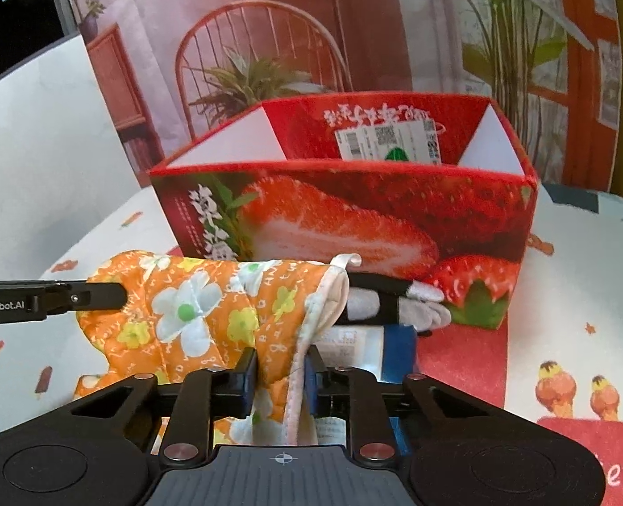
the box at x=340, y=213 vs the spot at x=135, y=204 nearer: the box at x=340, y=213
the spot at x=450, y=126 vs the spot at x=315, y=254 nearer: the spot at x=315, y=254
